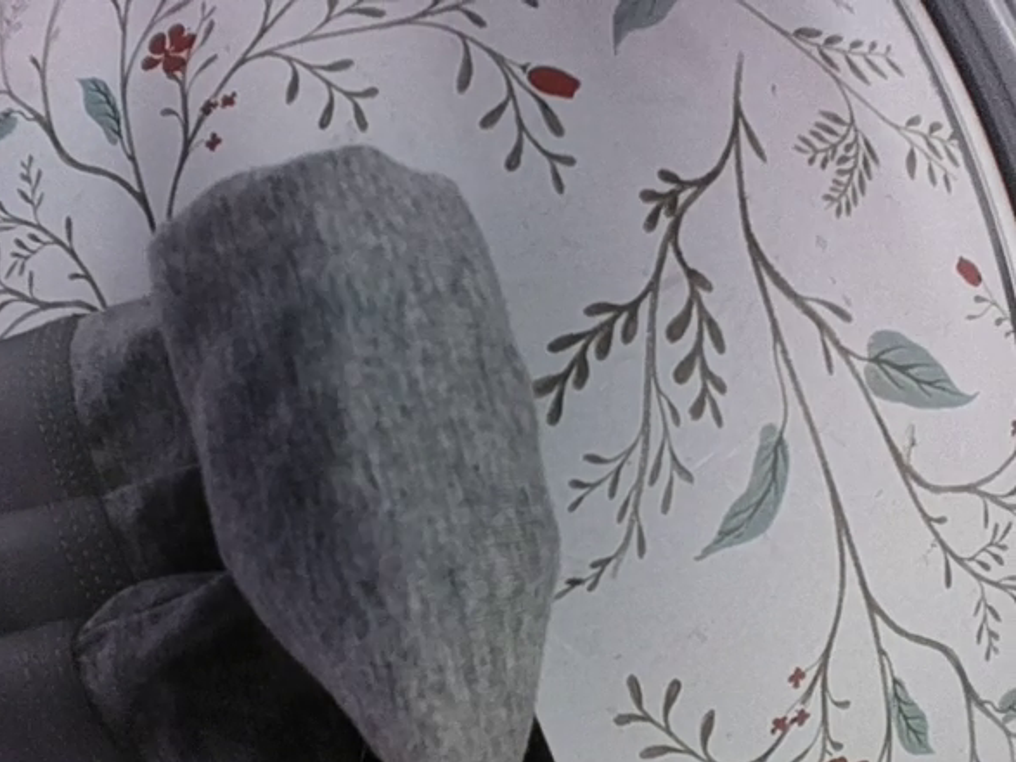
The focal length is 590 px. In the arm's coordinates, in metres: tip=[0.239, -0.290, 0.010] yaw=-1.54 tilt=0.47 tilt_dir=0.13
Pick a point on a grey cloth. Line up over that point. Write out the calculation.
Grey cloth: pixel (352, 380)
Where the gripper would land: (462, 681)
Offset right in the image: about -0.008 m
Offset up in the image: about 0.053 m
Image right, in the arm's axes = (cos(yaw), sin(yaw)) = (cos(-1.54), sin(-1.54)) = (0.031, -1.000)
Image up, in the arm's axes = (-sin(yaw), cos(yaw)) = (1.000, 0.031)
Move = offset right * image right + offset up * image up = -0.008 * (0.031, -1.000) + 0.053 * (1.000, 0.031) = (0.053, 0.010) m
Target = tip + move = (0.239, -0.290) + (0.053, 0.010) = (0.292, -0.280) m
Distance to move = sqrt(0.053^2 + 0.010^2) = 0.054 m
Lined up to begin with (within 0.02 m)? 0.054 >= 0.02, so no
